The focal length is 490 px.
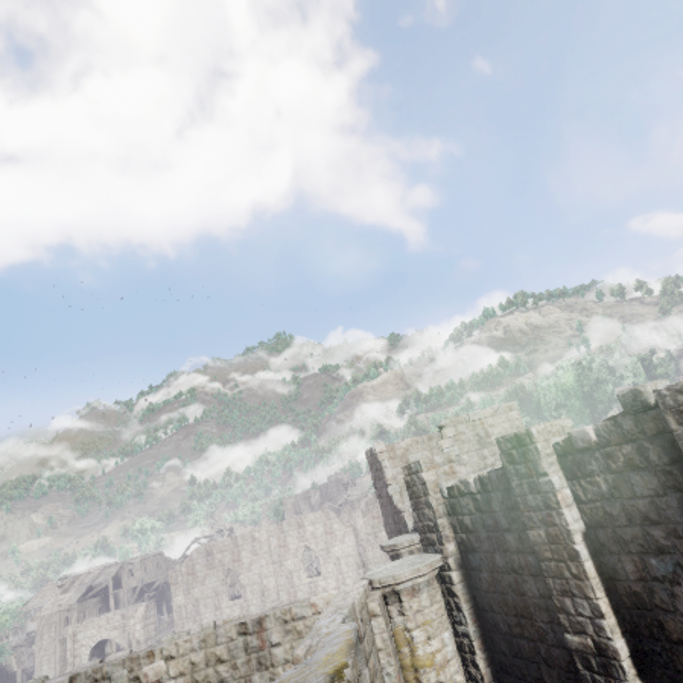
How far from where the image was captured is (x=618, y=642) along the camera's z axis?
9.05 m

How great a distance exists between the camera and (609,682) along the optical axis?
930cm

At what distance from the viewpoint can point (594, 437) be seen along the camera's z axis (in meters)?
9.27

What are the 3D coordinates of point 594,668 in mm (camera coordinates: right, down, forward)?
(4966, 6307, 9595)

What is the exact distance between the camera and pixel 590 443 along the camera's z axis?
30.6ft

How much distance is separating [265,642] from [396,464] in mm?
13983

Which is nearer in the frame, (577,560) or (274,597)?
(577,560)

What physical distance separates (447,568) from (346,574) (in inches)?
1551

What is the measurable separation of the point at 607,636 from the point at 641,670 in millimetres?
762

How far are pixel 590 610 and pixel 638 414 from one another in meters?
4.05

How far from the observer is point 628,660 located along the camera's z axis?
9.01m

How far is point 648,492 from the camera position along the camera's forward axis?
8418 millimetres

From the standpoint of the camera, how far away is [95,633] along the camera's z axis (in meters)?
54.4

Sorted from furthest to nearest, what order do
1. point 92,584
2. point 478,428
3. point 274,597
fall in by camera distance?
1. point 92,584
2. point 274,597
3. point 478,428

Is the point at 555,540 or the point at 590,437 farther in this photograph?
the point at 555,540

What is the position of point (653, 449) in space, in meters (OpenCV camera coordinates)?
(5.53, 1.90, 8.22)

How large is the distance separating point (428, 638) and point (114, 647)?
63.0 metres

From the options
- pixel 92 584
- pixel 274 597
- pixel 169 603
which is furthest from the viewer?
pixel 169 603

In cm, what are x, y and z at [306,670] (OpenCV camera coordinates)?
(-47, 520, 843)

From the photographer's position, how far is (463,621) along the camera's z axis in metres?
13.5

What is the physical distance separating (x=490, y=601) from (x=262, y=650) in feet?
19.3

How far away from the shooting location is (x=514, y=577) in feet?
39.2

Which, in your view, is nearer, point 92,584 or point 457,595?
point 457,595
